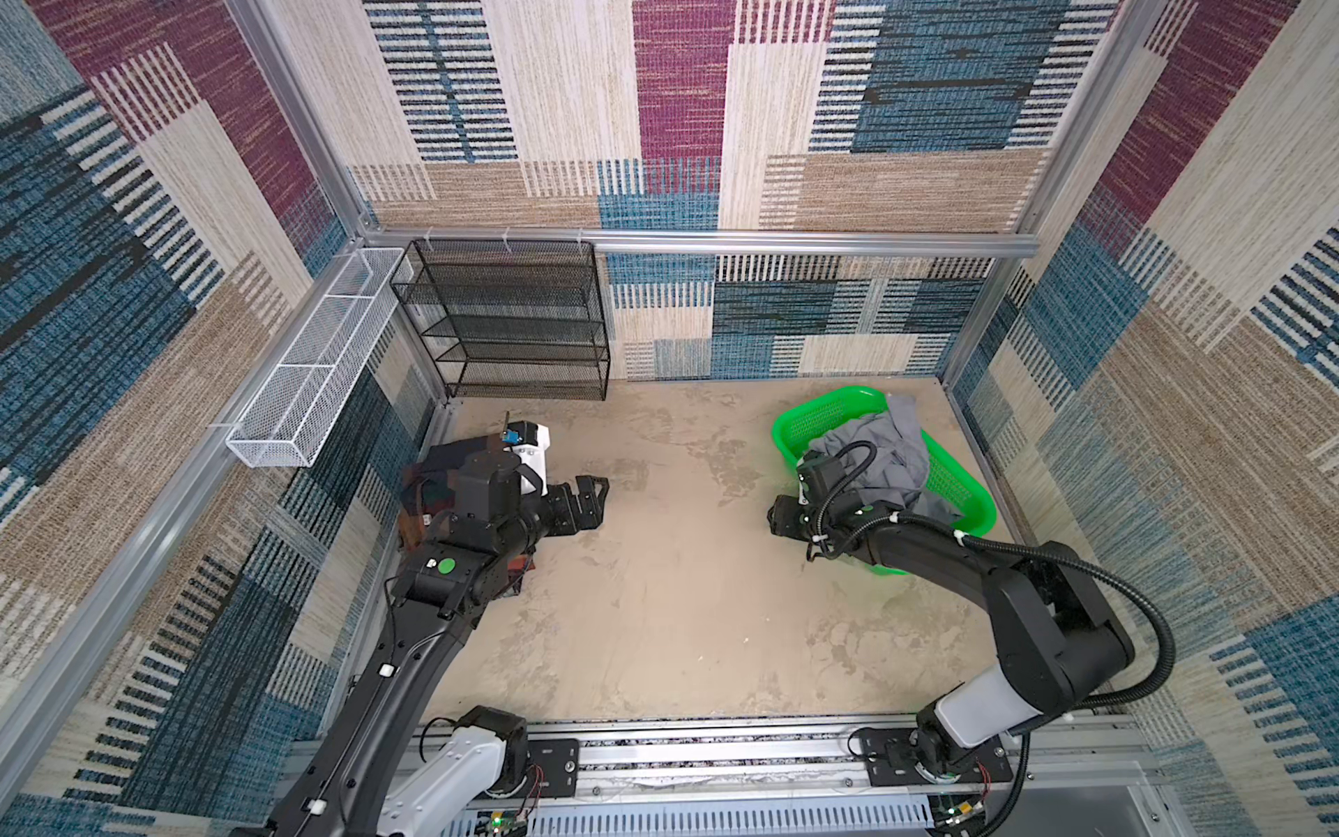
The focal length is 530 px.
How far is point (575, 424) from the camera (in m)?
1.17
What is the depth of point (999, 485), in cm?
110.0
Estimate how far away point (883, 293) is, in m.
1.11
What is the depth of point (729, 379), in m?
1.27
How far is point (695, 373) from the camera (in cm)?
125.9
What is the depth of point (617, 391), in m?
1.22
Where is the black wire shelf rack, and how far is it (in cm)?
(544, 335), 116.8 cm
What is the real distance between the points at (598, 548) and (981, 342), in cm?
92.6
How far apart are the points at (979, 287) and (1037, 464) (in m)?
0.38
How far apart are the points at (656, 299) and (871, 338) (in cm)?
49.6
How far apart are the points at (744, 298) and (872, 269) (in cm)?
26.0
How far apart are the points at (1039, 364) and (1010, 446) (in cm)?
17.7
